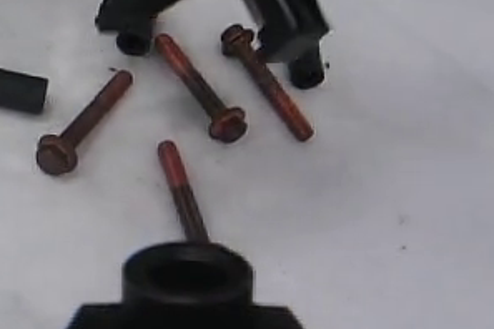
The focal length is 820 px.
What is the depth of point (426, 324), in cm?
36.6
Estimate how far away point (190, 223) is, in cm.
36.3
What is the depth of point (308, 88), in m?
0.44
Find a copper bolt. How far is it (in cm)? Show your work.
Pixel: (237, 42)
Edges: (227, 30), (313, 131)
Size in pixels = √((313 − 227)² + (131 − 30)²) = 133 px
Physical size ≈ 7.2 cm
Depth = focal length × physical size ÷ size in pixels = 820 × 7.2 ÷ 133 = 44.4 cm
